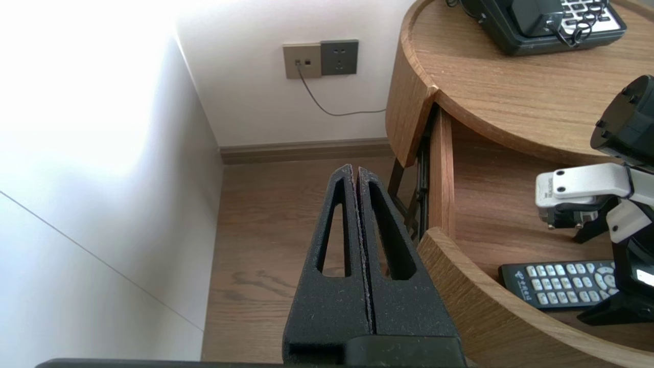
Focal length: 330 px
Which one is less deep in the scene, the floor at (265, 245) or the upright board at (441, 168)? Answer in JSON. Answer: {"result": "upright board"}
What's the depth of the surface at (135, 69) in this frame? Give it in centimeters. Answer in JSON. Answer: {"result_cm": 53.8}
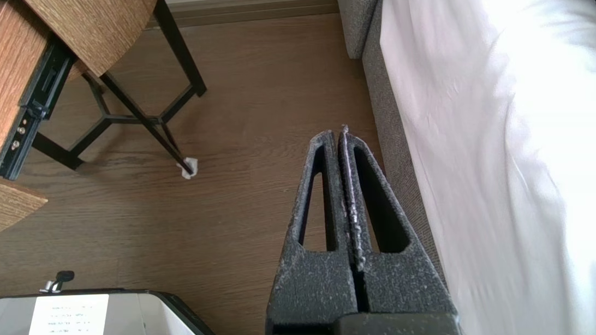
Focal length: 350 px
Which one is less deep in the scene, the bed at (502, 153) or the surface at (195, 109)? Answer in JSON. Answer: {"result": "bed at (502, 153)"}
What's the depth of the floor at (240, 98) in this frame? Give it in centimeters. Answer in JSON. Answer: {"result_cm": 97.0}
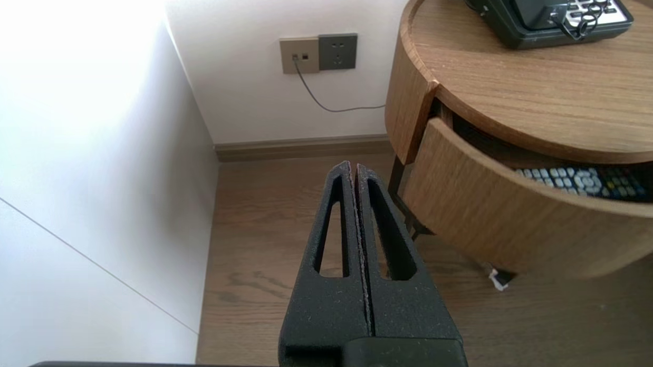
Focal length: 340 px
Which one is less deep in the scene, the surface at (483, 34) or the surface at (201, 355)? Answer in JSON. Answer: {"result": "surface at (483, 34)"}
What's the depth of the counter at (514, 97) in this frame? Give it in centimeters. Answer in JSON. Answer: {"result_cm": 38.8}
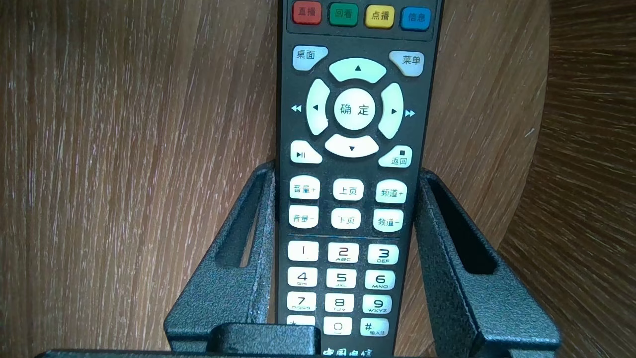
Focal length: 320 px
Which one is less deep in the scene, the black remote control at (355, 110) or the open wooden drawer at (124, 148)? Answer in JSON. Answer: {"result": "black remote control"}
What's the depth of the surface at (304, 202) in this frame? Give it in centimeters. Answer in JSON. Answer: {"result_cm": 11.4}
